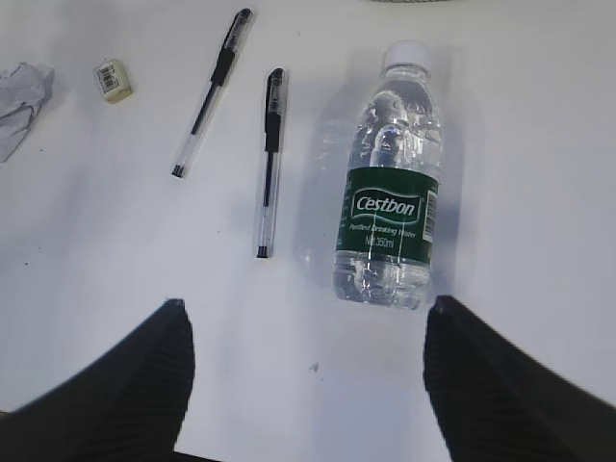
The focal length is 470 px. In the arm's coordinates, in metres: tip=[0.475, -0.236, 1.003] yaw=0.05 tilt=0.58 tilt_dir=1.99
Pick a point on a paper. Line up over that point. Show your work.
Paper: at (24, 84)
Where the gripper would land: (364, 286)
Gap right in the image ≈ -0.313 m
Gap up in the image ≈ 0.181 m
Image right, in the arm's axes = (cos(yaw), sin(yaw)) = (cos(0.05), sin(0.05)) = (0.999, 0.050)
Image up, in the arm's axes = (-sin(yaw), cos(yaw)) = (-0.050, 0.999)
Move = gap right × image right + gap up × image up = -0.313 × (0.999, 0.050) + 0.181 × (-0.050, 0.999) = (-0.322, 0.165) m
Target = tip + move = (0.475, -0.236) + (-0.322, 0.165) = (0.153, -0.071) m
Distance to move = √((-0.322)² + 0.165²) = 0.362 m
Lined up already (within 0.02 m)? 0.362 ≥ 0.02, so no
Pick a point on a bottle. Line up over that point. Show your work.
Bottle: at (383, 244)
Where the gripper would land: (364, 286)
Gap right in the image ≈ 0.012 m
Gap up in the image ≈ 0.024 m
Image right, in the arm's axes = (cos(yaw), sin(yaw)) = (cos(0.05), sin(0.05)) = (0.999, 0.050)
Image up, in the arm's axes = (-sin(yaw), cos(yaw)) = (-0.050, 0.999)
Move = gap right × image right + gap up × image up = 0.012 × (0.999, 0.050) + 0.024 × (-0.050, 0.999) = (0.011, 0.025) m
Target = tip + move = (0.475, -0.236) + (0.011, 0.025) = (0.486, -0.211) m
Distance to move = √(0.011² + 0.025²) = 0.027 m
Lined up already (within 0.02 m)? 0.027 ≥ 0.02, so no
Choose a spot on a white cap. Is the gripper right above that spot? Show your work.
White cap: at (407, 52)
Where the gripper would land: (364, 286)
Gap right in the image ≈ 0.030 m
Gap up in the image ≈ 0.153 m
Image right, in the arm's axes = (cos(yaw), sin(yaw)) = (cos(0.05), sin(0.05)) = (0.999, 0.050)
Image up, in the arm's axes = (-sin(yaw), cos(yaw)) = (-0.050, 0.999)
Move = gap right × image right + gap up × image up = 0.030 × (0.999, 0.050) + 0.153 × (-0.050, 0.999) = (0.022, 0.154) m
Target = tip + move = (0.475, -0.236) + (0.022, 0.154) = (0.497, -0.082) m
Distance to move = √(0.022² + 0.154²) = 0.156 m
Lined up (within 0.02 m)? 0.156 ≥ 0.02, so no
